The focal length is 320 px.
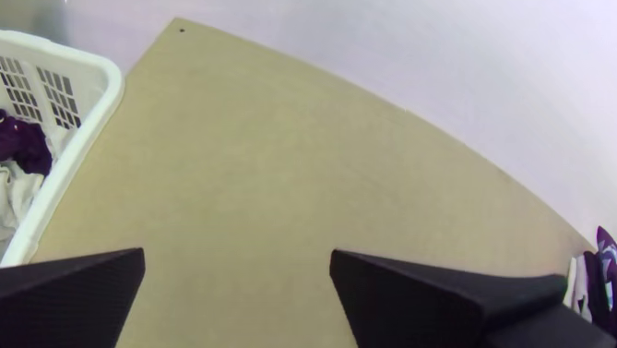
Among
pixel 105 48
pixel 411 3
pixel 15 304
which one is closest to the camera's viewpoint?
pixel 15 304

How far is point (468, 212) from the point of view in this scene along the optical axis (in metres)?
0.421

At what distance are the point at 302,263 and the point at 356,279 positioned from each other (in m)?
0.218

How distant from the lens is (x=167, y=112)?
0.322m

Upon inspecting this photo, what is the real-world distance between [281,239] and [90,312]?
0.817 ft

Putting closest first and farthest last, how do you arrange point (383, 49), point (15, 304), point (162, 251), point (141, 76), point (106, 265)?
point (15, 304) → point (106, 265) → point (162, 251) → point (141, 76) → point (383, 49)

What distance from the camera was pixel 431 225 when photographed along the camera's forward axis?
0.384m

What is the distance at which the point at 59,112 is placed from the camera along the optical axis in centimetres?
38.7

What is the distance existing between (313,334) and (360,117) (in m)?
0.272

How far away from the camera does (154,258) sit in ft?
0.830

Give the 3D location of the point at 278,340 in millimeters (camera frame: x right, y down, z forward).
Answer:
(-21, 151, 263)

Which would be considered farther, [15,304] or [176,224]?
[176,224]

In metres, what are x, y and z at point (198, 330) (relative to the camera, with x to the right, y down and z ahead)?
(-0.089, 0.138, 0.241)

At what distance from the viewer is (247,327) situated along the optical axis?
10.16 inches

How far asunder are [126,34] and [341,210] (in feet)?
2.027

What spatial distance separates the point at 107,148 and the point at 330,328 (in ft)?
0.953

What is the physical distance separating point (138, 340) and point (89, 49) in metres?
0.775

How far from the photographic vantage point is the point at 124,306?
0.080 meters

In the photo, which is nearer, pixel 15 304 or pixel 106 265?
pixel 15 304

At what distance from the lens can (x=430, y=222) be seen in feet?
1.264

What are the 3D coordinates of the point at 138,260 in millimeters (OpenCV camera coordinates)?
(-56, 30, 93)

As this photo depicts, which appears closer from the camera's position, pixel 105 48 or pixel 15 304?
pixel 15 304

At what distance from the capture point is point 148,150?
294 millimetres
